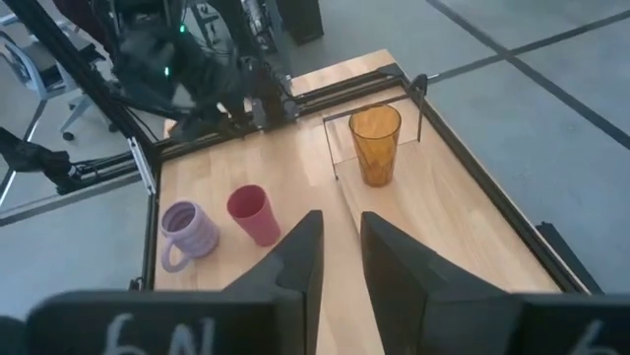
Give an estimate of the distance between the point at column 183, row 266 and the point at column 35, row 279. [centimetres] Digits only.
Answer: 162
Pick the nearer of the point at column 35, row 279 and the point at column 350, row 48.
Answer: point at column 35, row 279
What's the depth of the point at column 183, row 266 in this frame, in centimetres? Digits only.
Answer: 66
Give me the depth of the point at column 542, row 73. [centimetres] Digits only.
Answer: 197
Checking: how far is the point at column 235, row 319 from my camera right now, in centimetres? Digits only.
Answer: 3
